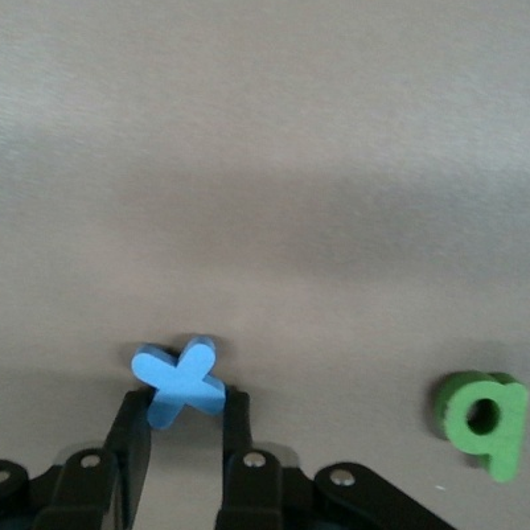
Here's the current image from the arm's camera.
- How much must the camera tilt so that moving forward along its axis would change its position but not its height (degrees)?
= 78
